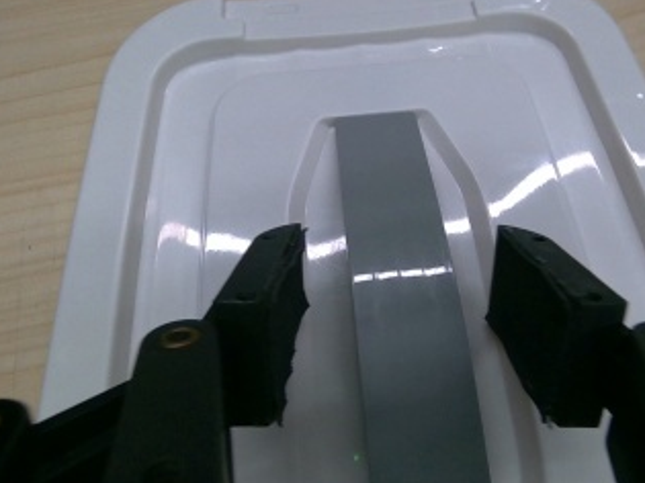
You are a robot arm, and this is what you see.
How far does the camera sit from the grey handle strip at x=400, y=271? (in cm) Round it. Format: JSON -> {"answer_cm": 11}
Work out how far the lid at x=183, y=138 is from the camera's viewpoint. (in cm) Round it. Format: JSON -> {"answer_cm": 15}
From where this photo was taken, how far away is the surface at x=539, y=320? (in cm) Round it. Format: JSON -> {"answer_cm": 8}
